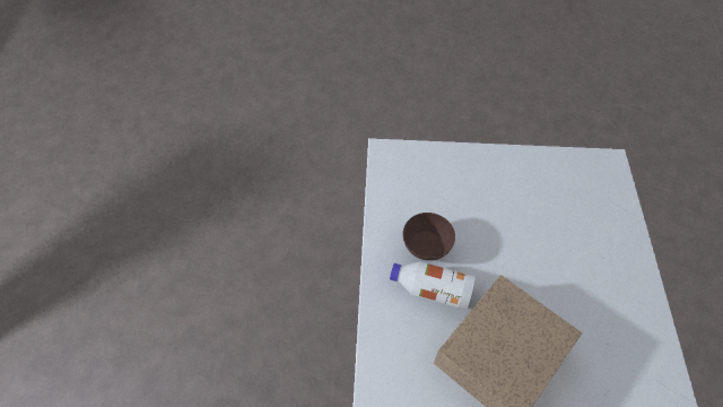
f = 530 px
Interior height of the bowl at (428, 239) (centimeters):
4
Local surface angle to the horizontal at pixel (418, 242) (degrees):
1
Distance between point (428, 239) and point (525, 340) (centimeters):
25
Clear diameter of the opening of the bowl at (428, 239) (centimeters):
9
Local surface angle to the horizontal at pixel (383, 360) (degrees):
0
